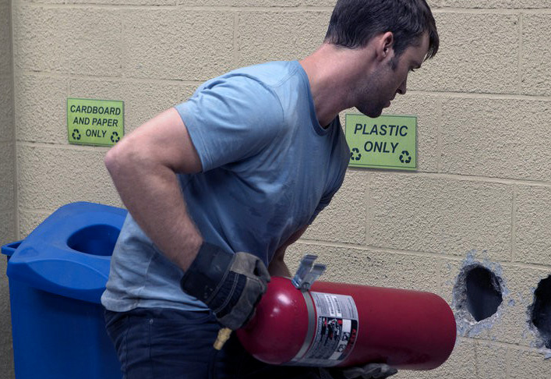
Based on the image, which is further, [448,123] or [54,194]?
[54,194]

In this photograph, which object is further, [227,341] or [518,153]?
[518,153]

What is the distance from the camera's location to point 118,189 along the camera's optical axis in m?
1.90

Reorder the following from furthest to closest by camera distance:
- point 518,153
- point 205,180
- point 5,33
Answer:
point 5,33, point 518,153, point 205,180

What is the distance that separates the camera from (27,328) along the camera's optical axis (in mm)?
2951

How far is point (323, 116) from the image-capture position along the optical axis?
2.10 metres

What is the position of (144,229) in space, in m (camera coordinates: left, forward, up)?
(0.28, 1.94, -0.09)

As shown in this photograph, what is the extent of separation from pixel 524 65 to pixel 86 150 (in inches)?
64.1

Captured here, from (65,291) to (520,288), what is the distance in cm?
141

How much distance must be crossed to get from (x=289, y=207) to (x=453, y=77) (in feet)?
3.23

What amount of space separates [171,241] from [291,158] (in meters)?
0.33

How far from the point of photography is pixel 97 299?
273 cm

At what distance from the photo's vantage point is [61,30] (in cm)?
339

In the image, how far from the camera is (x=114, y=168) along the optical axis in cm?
186

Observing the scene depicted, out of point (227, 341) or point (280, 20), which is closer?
point (227, 341)

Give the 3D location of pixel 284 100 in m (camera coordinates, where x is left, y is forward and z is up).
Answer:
(-0.02, 1.97, 0.19)

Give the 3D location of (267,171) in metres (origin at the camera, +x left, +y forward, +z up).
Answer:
(0.02, 2.02, 0.04)

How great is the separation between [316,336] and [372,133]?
1.14 metres

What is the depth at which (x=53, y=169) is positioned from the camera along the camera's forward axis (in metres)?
3.47

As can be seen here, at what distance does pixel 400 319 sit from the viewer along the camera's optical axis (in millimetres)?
2129

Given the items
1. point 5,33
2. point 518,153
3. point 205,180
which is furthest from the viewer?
point 5,33

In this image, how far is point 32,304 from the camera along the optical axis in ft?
9.57

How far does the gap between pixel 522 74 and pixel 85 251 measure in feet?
4.99
